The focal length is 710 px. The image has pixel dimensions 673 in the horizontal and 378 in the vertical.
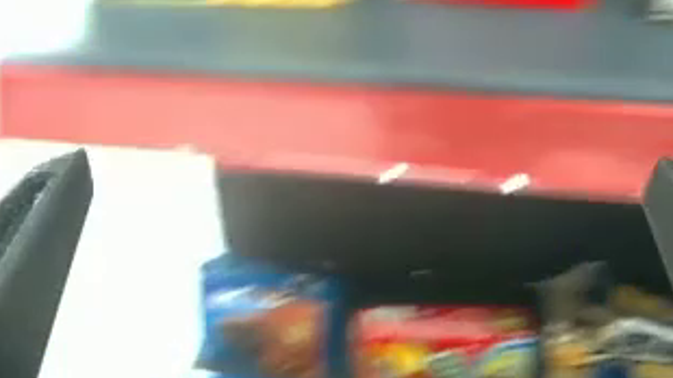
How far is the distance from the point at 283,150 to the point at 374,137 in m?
0.043

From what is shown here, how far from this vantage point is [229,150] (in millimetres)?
339

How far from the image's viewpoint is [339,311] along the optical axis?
650 millimetres

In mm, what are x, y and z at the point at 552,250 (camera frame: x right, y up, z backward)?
(190, -56, -640)

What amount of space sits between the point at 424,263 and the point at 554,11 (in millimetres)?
329

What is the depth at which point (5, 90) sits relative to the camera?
0.347m

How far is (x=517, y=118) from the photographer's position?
0.318m

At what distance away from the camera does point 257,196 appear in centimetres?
67.5

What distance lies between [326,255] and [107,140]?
14.24 inches

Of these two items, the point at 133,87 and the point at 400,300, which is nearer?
the point at 133,87

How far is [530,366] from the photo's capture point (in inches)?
23.86

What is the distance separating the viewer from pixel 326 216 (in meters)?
0.668

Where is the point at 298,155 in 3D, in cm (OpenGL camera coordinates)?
(-1.9, 1.6, -33.6)

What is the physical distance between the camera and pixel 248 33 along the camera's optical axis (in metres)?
0.368

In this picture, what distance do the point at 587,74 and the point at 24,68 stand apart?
10.48 inches

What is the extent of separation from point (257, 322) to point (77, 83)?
0.353 m

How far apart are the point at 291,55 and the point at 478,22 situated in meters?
0.100

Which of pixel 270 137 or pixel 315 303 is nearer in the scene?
pixel 270 137

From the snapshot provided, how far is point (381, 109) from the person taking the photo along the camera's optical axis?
325 millimetres

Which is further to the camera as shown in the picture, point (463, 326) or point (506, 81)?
point (463, 326)

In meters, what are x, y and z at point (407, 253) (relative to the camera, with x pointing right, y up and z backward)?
(0.064, -0.060, -0.665)
